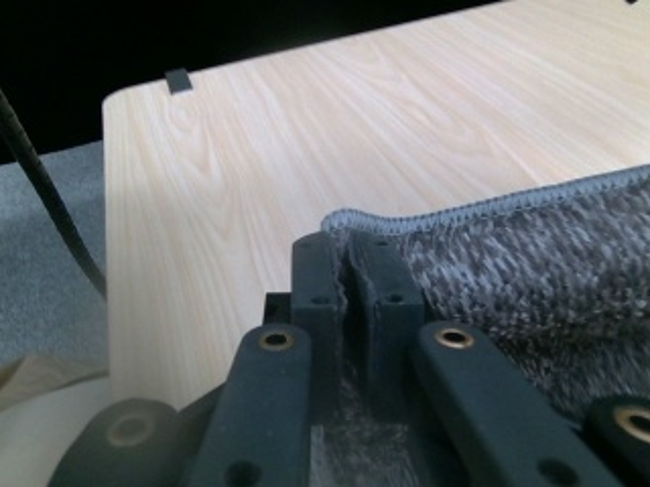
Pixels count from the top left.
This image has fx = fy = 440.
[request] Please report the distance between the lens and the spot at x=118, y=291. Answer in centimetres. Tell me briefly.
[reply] 23.7 cm.
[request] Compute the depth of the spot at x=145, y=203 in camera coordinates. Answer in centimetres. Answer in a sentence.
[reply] It's 28.8 cm away.
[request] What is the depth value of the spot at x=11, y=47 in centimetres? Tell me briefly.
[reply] 104.1 cm from the camera.
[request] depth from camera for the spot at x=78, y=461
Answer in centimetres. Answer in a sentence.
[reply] That's 4.9 cm.
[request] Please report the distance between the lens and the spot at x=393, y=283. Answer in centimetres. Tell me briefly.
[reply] Somewhere near 8.5 cm.
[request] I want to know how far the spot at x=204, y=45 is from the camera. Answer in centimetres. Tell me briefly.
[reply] Estimated at 110.5 cm.
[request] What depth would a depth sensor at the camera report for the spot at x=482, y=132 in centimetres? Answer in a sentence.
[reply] I'd estimate 32.0 cm.
